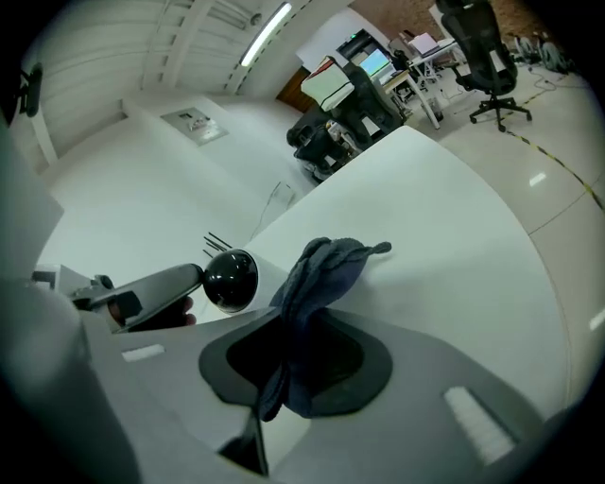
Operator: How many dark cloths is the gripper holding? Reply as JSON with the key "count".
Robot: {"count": 1}
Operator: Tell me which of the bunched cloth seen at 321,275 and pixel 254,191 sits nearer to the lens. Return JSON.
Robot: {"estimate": "bunched cloth seen at 321,275"}
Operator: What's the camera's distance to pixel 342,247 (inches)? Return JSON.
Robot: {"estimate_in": 4.2}
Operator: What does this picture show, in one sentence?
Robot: A fisheye view from a gripper holding a dark, bunched-up cloth over a white table, with office chairs and desks in the background.
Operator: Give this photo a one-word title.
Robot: Grasp
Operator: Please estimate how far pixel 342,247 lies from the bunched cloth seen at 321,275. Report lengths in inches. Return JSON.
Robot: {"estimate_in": 1.1}
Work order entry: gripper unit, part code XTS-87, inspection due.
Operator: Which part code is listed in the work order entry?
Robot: XTS-87
